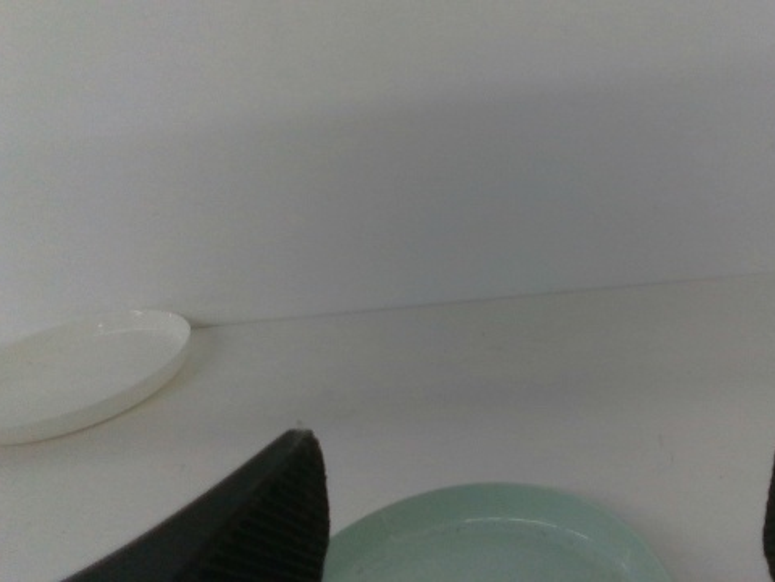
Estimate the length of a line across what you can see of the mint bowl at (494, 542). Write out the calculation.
True span ≈ 14.9 cm
Edge pixels: (339, 532), (635, 532)
Span in pixels = 635 − 339 = 296 px
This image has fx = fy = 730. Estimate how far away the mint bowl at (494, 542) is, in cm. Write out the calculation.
Depth = focal length × true span ÷ span in pixels = 730 × 14.9 ÷ 296 = 36.7 cm
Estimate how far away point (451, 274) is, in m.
0.656
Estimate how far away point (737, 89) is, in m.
0.584
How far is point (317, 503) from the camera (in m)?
0.114
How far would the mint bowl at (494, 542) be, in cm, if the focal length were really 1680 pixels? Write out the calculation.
Depth = focal length × true span ÷ span in pixels = 1680 × 14.9 ÷ 296 = 84.6 cm
